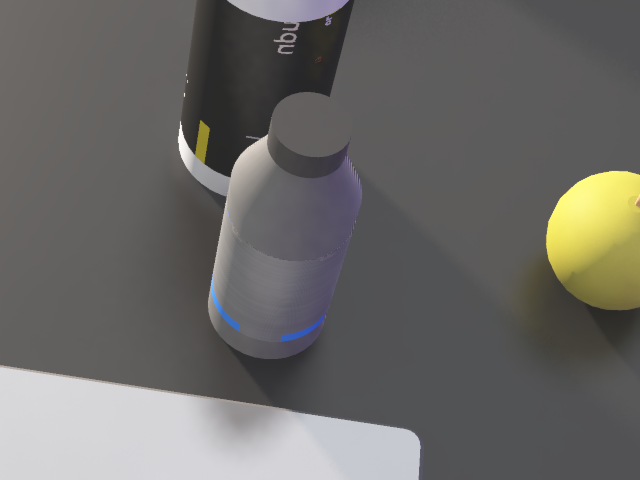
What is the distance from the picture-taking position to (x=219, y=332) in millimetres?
657

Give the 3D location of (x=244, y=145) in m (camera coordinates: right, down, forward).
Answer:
(-0.033, -0.041, 0.666)

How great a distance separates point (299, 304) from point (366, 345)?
5.8 centimetres

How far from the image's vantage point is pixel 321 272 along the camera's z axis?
60.6cm

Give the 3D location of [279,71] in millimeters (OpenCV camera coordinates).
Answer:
(-16, -68, 624)

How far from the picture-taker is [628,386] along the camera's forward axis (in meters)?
0.676

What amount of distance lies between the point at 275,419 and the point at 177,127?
16.1cm

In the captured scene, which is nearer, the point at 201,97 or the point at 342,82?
the point at 201,97

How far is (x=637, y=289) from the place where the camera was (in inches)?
26.04

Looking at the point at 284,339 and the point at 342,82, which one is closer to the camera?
the point at 284,339

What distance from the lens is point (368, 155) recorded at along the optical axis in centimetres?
72.5

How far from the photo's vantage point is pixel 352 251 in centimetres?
69.3

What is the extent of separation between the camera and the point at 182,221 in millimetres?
688

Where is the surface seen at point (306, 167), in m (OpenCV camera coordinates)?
(-0.005, -0.026, 0.560)

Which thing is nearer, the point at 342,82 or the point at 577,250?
the point at 577,250

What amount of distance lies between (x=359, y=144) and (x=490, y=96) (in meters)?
0.076

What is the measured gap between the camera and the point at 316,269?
1.973ft

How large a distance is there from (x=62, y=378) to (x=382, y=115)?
0.212m

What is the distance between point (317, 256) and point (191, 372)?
0.295 ft

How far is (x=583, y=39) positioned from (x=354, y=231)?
178mm

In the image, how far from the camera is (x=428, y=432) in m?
0.648
